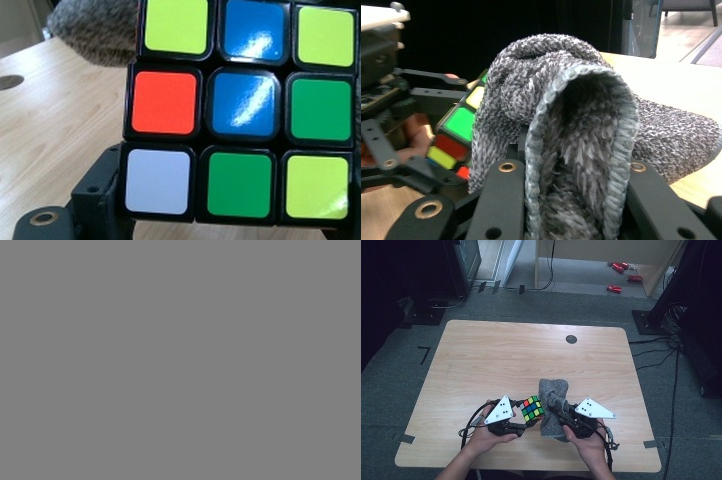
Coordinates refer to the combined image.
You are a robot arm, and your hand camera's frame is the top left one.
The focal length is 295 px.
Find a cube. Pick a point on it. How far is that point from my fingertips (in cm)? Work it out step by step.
Where the fingertips would meet: pixel (220, 174), depth ≈ 11.2 cm
Cube: pixel (242, 107), depth ≈ 8.0 cm
Forward = object depth - fingertip depth = 8.0 - 11.2 = -3.2 cm
Right of the fingertips ≈ 0.3 cm
Down from the fingertips ≈ -2.0 cm
Total distance = sqrt(forward^2 + right^2 + down^2) = sqrt((-3.2)^2 + 0.3^2 + (-2.0)^2) = 3.8 cm
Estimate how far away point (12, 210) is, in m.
0.223
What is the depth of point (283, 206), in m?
0.079
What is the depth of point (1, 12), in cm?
144.6
